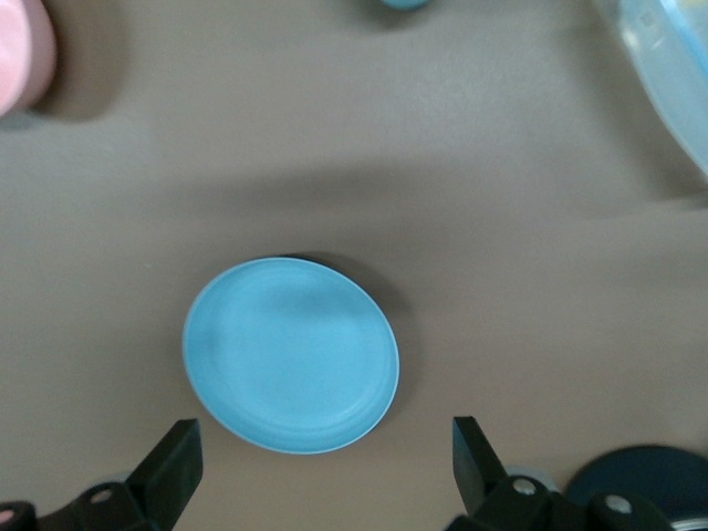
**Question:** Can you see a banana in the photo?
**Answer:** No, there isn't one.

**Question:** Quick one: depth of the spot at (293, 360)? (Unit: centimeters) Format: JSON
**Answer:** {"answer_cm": 41.4}

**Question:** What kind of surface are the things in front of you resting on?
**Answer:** They are on a plain, smooth greyish-beige surface.

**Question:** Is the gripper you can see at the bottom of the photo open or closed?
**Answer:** Open

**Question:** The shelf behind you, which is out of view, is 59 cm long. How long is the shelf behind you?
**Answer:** 59 cm

